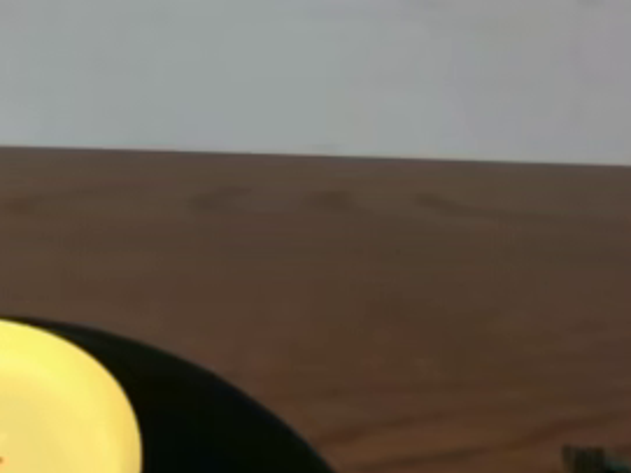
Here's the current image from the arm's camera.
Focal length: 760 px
- camera to the surface at (143, 401) distance pls
In m, please. No need to be exact. Reply in plain English.
- Somewhere near 0.34 m.
- camera to the surface at (373, 464) distance pls
In m, please. No need to be exact. Reply in plain English.
- Somewhere near 0.34 m.
- camera to the surface at (355, 415) distance pls
In m, please. No need to be exact. Reply in plain English.
- Somewhere near 0.37 m.
- camera to the surface at (466, 108) distance pls
In m, please. No need to be exact. Reply in plain English.
- Somewhere near 0.64 m.
- camera to the surface at (43, 168) distance pls
In m, please. No need to be exact. Reply in plain English.
- Somewhere near 0.56 m.
